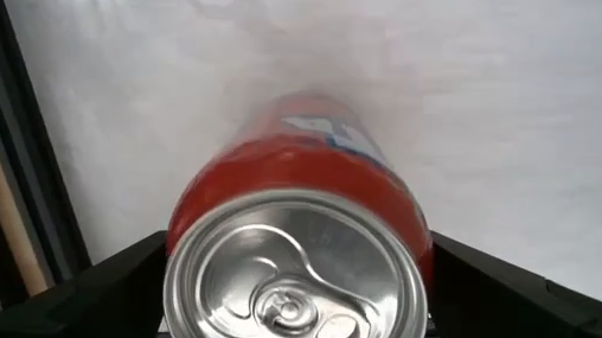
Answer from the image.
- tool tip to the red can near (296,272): 33 mm
